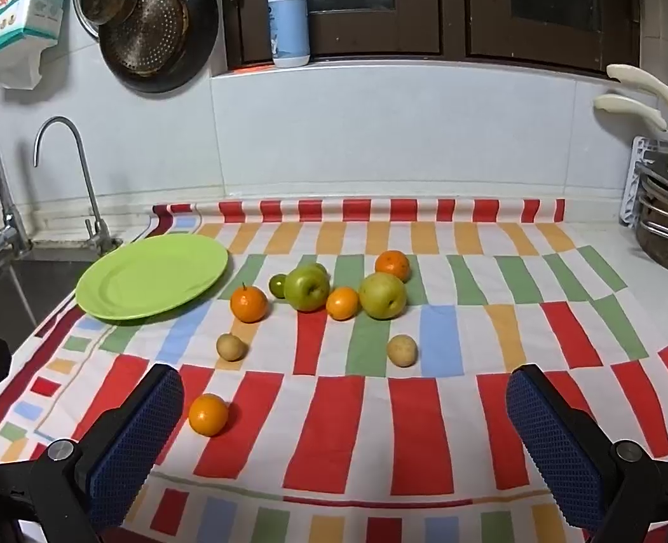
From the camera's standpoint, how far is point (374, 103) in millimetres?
554

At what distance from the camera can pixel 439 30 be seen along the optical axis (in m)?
0.54

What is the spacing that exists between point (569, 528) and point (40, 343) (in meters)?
0.56

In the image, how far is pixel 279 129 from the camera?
0.59 m

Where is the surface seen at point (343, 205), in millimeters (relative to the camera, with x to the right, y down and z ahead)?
(15, -105, 616)

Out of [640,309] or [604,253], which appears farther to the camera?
[604,253]

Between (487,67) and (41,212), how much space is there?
3.104ft

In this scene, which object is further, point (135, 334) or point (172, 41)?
point (172, 41)

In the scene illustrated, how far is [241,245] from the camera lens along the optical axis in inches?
22.97

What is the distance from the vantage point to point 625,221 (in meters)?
0.56

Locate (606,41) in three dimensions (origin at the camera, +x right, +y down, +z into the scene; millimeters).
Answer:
(489, -408, 486)

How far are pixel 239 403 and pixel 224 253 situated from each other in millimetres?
251

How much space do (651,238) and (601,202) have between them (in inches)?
5.27

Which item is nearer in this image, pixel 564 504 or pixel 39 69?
pixel 564 504

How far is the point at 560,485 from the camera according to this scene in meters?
0.07

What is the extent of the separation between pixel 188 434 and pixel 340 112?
0.49 m

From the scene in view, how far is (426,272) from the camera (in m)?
0.49

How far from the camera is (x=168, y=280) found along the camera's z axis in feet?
1.62

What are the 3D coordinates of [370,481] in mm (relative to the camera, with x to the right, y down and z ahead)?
(25, 150, 250)

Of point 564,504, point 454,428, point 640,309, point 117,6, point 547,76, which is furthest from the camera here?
point 547,76

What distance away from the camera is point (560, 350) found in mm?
341

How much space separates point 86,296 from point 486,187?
0.62 m

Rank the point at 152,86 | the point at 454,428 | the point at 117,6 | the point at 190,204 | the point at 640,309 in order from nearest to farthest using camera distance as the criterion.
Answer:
the point at 454,428 < the point at 640,309 < the point at 117,6 < the point at 152,86 < the point at 190,204
